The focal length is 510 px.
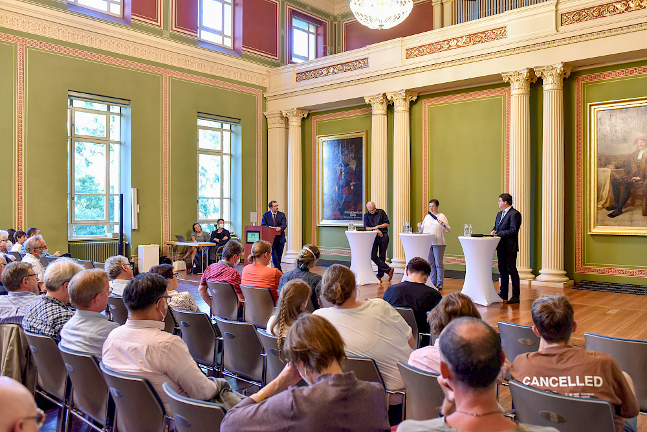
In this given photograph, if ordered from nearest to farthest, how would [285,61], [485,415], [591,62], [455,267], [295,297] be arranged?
[485,415]
[295,297]
[591,62]
[455,267]
[285,61]

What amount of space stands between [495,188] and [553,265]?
5.64 feet

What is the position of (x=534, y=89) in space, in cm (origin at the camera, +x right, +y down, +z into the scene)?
(359, -215, 870)

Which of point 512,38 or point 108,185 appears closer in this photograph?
point 512,38

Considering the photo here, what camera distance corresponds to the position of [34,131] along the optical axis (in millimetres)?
8891

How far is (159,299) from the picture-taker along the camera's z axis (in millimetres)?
2291

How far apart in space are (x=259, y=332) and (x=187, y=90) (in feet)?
29.8

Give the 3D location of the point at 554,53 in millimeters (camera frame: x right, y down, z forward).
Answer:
(3638, -2561, 8070)

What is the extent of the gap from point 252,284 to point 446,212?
613 cm

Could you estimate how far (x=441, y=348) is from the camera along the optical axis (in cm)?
131

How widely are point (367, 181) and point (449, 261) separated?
2.48 meters

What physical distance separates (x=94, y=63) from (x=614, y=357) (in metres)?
9.69

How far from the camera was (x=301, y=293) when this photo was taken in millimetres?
2676

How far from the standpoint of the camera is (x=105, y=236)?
33.2ft

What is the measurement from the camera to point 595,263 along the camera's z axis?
823 centimetres

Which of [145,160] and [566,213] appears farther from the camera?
[145,160]

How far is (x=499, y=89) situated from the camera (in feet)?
30.0

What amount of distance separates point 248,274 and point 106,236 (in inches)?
261

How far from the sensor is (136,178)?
10062 mm

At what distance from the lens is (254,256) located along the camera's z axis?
468 cm

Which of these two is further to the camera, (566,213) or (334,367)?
(566,213)

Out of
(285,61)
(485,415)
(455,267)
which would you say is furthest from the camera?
(285,61)

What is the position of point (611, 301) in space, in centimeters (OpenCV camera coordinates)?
(394, 117, 700)
